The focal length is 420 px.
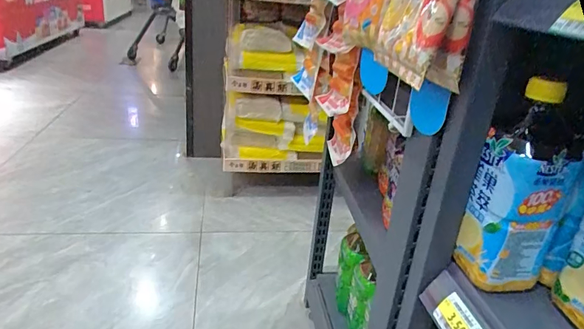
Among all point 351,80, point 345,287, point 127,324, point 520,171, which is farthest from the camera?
point 127,324

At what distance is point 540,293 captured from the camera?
441 millimetres

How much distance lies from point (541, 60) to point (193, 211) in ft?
4.146

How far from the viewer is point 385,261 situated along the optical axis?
605mm

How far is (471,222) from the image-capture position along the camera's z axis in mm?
447

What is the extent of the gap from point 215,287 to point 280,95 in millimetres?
652

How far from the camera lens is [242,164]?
1.488 meters

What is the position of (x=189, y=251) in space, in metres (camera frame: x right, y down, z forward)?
(-0.312, 0.262, 1.273)

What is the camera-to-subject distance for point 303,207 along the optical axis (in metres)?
1.486

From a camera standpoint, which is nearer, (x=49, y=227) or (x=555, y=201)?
(x=555, y=201)

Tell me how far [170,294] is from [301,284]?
35.2 cm

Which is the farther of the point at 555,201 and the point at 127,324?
the point at 127,324

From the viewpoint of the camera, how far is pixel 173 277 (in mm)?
1175

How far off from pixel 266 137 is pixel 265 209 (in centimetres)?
25.6

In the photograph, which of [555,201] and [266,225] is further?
[266,225]

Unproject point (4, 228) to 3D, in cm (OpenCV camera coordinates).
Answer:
(-90.2, 19.9, 131.3)

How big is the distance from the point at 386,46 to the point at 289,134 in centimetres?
104.6

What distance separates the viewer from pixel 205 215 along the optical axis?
1.454m

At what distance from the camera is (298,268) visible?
120.4 centimetres

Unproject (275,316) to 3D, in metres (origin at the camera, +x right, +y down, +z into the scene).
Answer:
(-0.042, 0.374, 1.039)

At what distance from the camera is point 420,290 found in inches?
19.41

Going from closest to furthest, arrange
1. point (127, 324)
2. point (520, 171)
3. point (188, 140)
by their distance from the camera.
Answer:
point (520, 171), point (127, 324), point (188, 140)

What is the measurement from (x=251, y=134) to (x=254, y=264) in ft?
1.570
